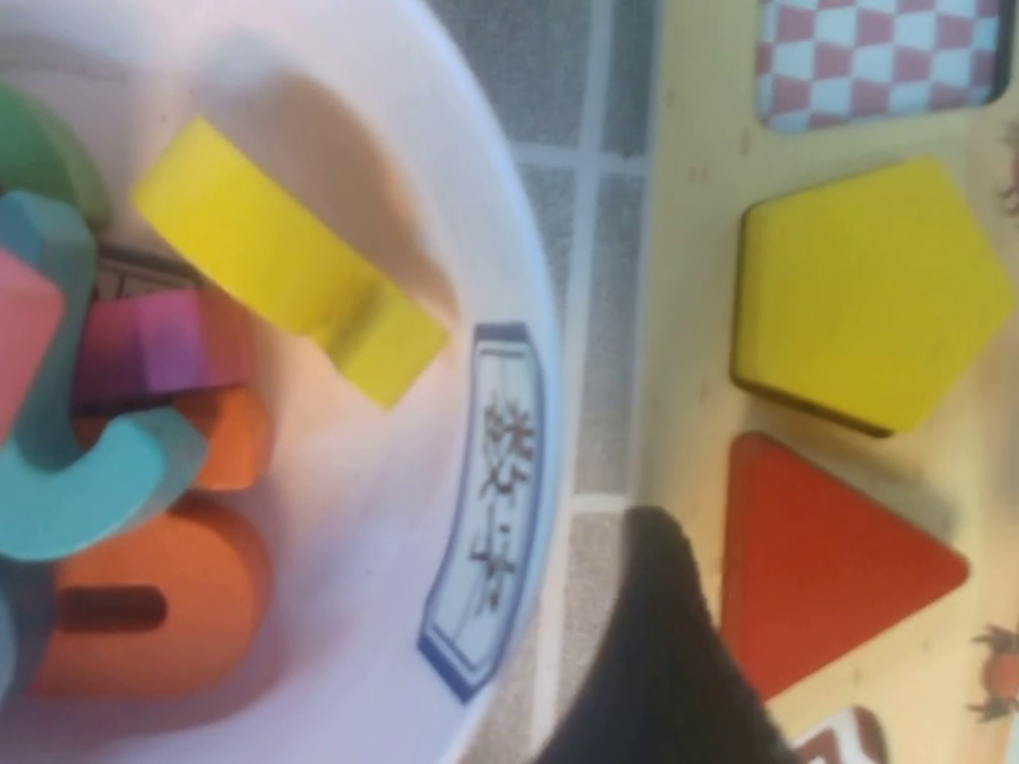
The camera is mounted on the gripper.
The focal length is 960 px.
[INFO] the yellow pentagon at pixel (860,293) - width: 3.6cm
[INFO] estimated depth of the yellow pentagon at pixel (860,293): 12.8cm
